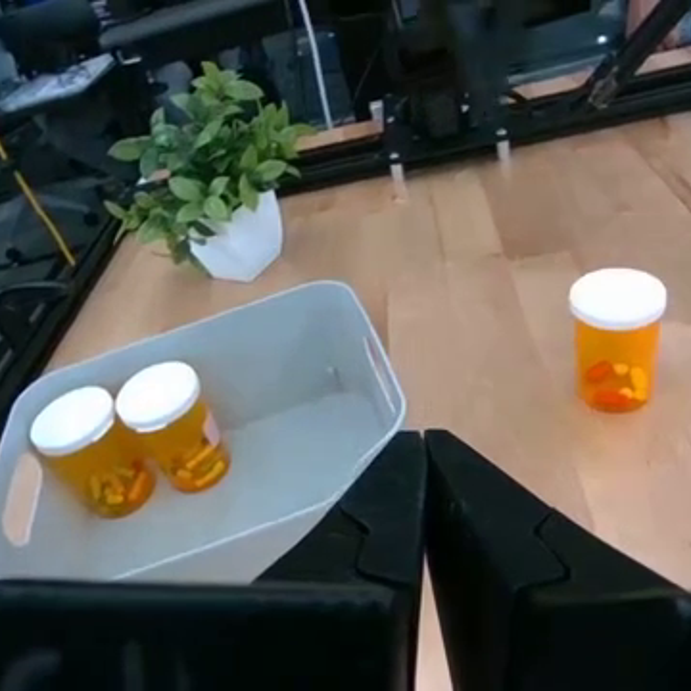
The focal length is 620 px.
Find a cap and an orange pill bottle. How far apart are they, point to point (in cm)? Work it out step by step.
Cap: at (73, 421), depth: about 33.2 cm
Orange pill bottle: at (619, 296), depth: about 31.0 cm
Difference in the image plane: about 29.0 cm
Depth difference = 33.2 - 31.0 = 2.2 cm
Straight-line distance = sqrt(difference in the image plane^2 + depth difference^2) = sqrt(29.0^2 + 2.2^2) = 29.1 cm
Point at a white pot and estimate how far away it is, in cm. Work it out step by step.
Position in the image: (235, 256)
Edges: (204, 266), (281, 223)
Apparent size = sqrt((281 - 204)^2 + (266 - 223)^2) = 88 px
Actual size: about 7.7 cm
Depth = focal length * actual size / apparent size = 620 * 7.7 / 88 = 54.2 cm
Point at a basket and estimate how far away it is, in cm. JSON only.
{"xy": [286, 356], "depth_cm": 36.6}
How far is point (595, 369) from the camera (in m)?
0.324
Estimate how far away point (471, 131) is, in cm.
61.4
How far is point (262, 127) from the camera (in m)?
0.460
